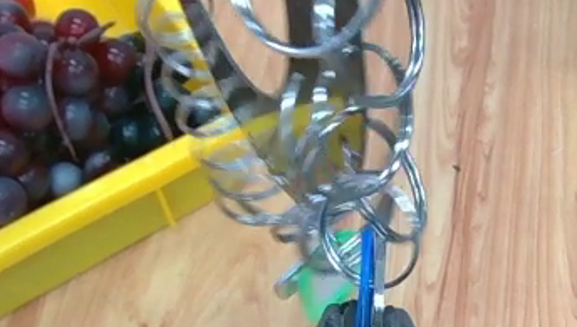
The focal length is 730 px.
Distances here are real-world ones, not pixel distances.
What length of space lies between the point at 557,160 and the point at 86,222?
0.806 feet

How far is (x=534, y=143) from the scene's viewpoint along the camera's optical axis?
398 mm

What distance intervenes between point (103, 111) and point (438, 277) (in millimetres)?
181

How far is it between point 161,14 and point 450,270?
19.2 cm

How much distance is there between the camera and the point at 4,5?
0.359 meters

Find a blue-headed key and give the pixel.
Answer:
(363, 279)

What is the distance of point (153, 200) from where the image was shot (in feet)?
1.167

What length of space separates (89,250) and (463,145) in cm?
20.4

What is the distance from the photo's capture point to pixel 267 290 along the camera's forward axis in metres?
0.356

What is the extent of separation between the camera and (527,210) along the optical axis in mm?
371

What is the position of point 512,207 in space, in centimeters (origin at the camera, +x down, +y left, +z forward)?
(2.3, -11.9, 37.3)

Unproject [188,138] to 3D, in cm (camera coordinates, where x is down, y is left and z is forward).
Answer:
(-1.0, 4.4, 33.7)

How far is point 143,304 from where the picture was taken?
35.8 cm

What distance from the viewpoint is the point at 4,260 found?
1.028 feet

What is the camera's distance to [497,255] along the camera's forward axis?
0.357 metres
